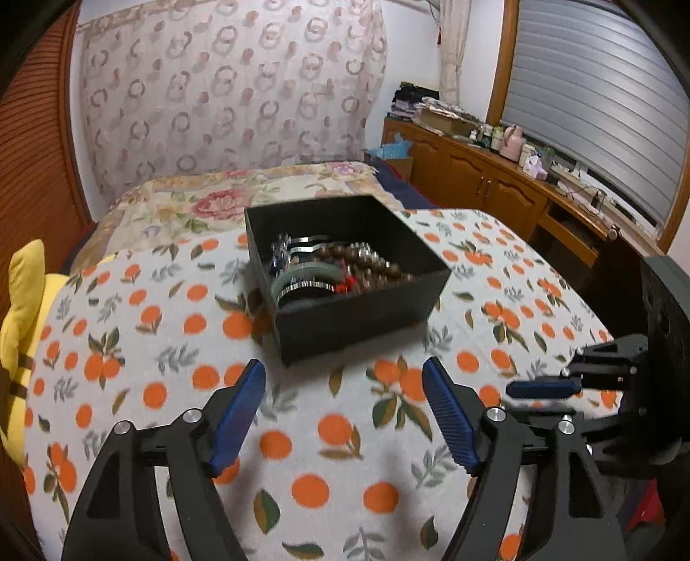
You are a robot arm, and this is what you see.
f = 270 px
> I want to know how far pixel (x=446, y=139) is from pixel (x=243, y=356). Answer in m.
1.757 m.
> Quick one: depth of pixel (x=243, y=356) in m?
0.176 m.
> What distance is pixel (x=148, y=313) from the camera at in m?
0.186 m.
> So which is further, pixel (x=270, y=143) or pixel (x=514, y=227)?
Pixel (x=270, y=143).
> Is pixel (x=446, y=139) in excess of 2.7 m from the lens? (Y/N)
N.
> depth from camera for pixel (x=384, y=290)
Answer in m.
0.161 m.
